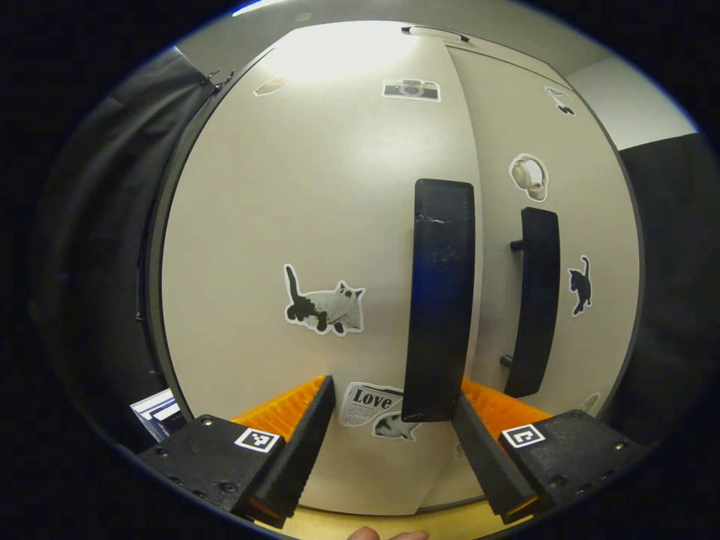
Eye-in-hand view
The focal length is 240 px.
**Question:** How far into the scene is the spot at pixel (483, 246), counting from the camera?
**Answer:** Maybe 0.151 m.

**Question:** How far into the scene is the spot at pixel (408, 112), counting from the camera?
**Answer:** Maybe 0.150 m.

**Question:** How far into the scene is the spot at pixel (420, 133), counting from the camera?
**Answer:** Maybe 0.148 m.

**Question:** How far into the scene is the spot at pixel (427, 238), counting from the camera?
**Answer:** Maybe 0.106 m.

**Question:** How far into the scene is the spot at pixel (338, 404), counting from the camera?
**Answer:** Maybe 0.145 m.

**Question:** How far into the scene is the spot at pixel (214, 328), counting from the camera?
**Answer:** Maybe 0.156 m.

